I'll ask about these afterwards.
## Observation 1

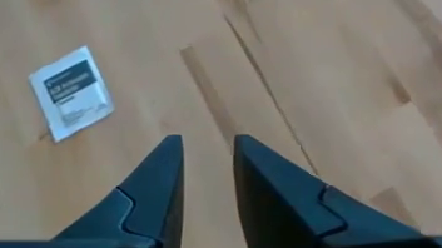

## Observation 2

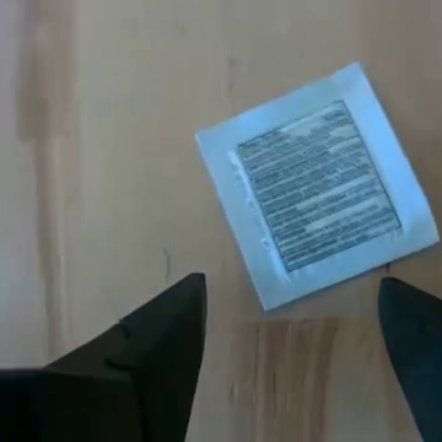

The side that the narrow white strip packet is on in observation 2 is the right.
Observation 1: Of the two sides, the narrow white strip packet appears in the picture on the left.
